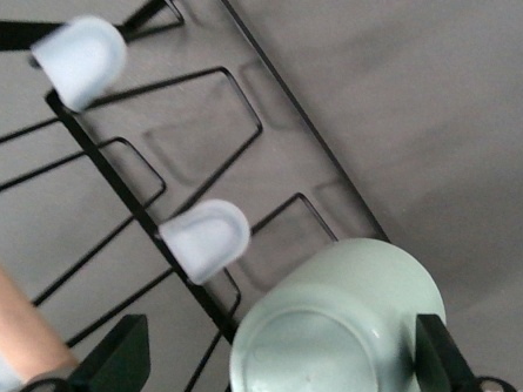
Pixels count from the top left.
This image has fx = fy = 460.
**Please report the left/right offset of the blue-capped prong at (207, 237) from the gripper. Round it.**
left 0.02 m

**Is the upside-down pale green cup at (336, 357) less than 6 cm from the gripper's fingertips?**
yep

